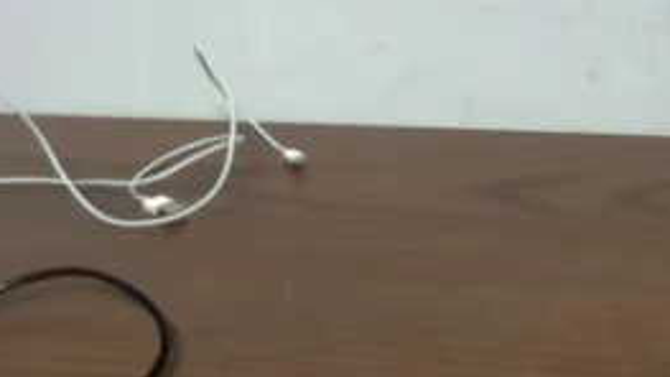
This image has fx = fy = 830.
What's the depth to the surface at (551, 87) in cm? Somewhere near 59 cm.
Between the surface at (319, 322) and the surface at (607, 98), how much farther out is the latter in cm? I'd say 16 cm.
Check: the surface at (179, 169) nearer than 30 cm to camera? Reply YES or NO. NO
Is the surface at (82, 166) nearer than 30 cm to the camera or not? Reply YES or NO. NO
